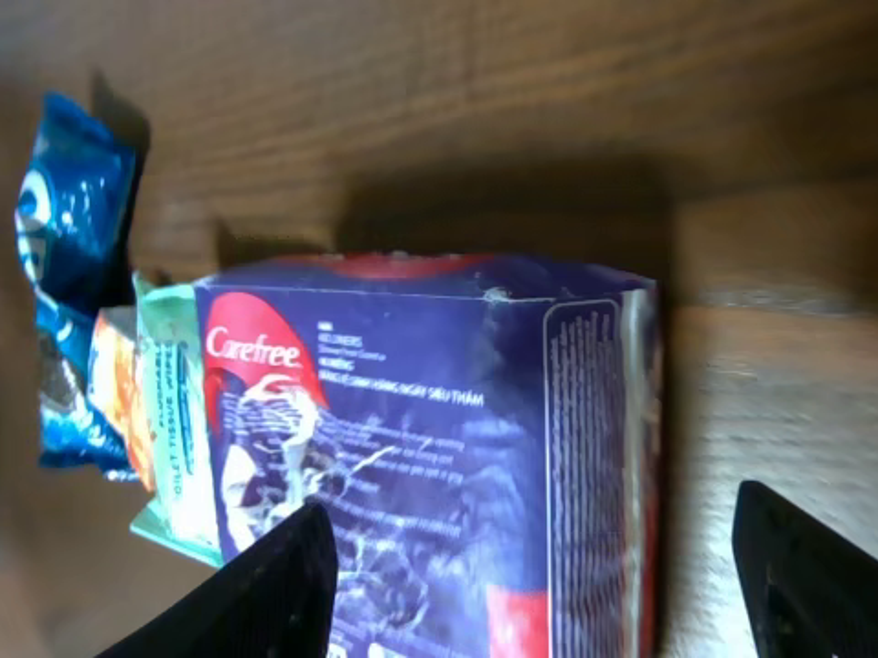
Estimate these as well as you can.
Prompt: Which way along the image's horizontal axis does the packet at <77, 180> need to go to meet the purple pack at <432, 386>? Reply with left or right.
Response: right

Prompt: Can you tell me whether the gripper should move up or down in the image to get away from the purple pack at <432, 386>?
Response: down

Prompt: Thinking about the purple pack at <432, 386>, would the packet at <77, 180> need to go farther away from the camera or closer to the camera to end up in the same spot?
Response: closer

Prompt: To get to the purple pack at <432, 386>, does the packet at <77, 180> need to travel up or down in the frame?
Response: down

